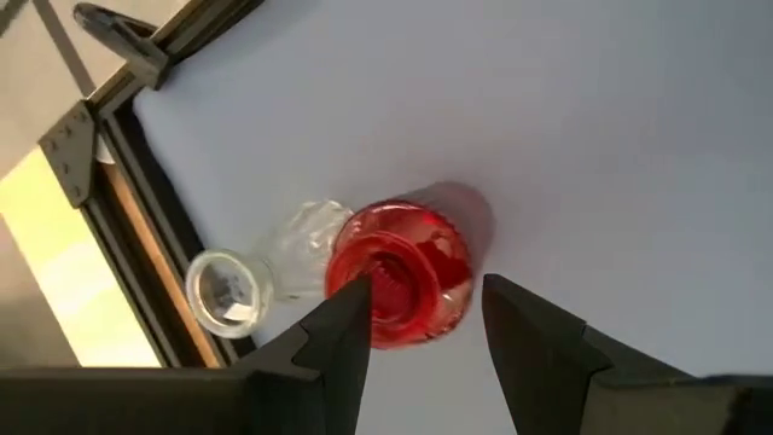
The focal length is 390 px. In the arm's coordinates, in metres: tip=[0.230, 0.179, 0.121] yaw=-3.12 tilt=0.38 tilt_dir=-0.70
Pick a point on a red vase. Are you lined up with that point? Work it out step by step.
Red vase: at (399, 277)
Spot straight below the gripper: (436, 276)
Error right in the image ≈ -0.012 m
Error up in the image ≈ -0.001 m
Image right, in the arm's axes = (cos(yaw), sin(yaw)) = (cos(-3.12), sin(-3.12)) = (-1.000, -0.022)
Image up, in the arm's axes = (-sin(yaw), cos(yaw)) = (0.022, -1.000)
Move = error right * image right + error up * image up = -0.012 * (-1.000, -0.022) + (-0.001) * (0.022, -1.000) = (0.012, 0.001) m
Goal = tip + move = (0.230, 0.179) + (0.012, 0.001) = (0.242, 0.180) m
Length of the move = sqrt(0.012^2 + 0.001^2) = 0.012 m
Lined up (within 0.02 m)? 0.012 < 0.02, so yes
